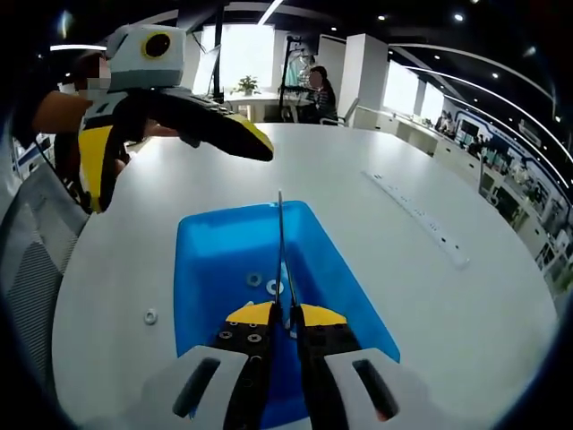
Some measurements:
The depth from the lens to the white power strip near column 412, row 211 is 29.2 centimeters.
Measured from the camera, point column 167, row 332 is 11.9 centimeters away.
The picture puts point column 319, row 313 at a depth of 9.5 centimeters.
